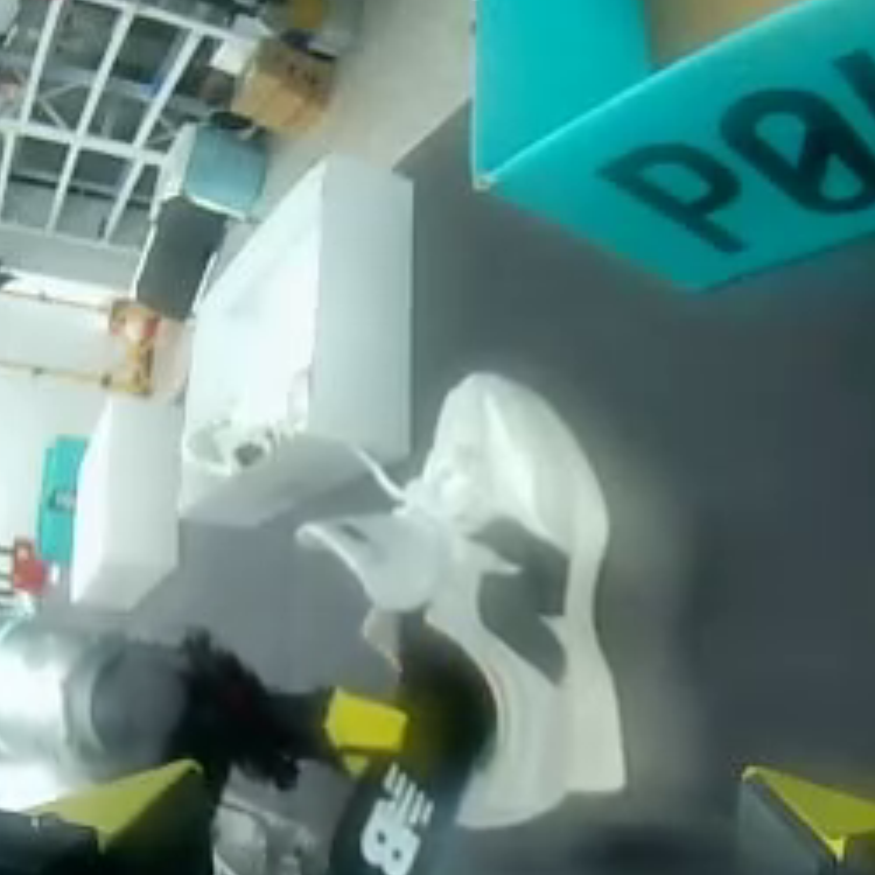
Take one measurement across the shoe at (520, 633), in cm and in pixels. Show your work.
Physical size ≈ 23.1 cm
Endpoints: (424, 464), (610, 792)
Size in pixels = √((610 - 424)² + (792 - 464)²) = 377 px
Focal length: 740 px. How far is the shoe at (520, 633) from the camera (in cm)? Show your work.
Distance = focal length · physical size / size in pixels = 740 · 23.1 / 377 = 45.3 cm
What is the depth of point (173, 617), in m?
1.19
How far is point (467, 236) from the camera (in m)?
0.60
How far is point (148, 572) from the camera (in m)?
1.21
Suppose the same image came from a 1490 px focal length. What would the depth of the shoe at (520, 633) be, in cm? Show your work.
Distance = focal length · physical size / size in pixels = 1490 · 23.1 / 377 = 91.3 cm
